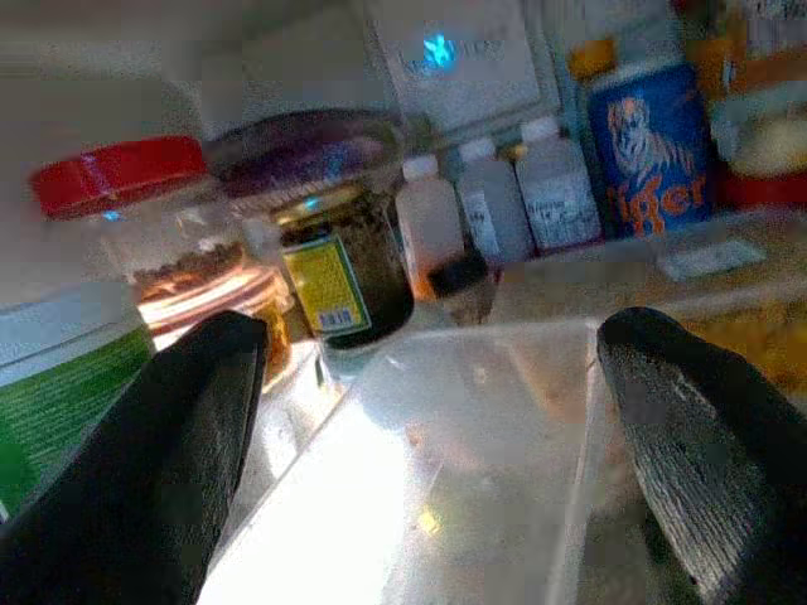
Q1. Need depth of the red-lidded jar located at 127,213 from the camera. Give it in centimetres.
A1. Roughly 27.4 cm.

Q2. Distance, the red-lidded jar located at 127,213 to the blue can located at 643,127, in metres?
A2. Approximately 0.296 m.

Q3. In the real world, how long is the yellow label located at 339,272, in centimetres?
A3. I'd guess 5.4 cm.

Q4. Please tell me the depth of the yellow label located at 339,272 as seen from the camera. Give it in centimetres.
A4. 27.1 cm, roughly.

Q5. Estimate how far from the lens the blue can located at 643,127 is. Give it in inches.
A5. Somewhere near 11.7 in.

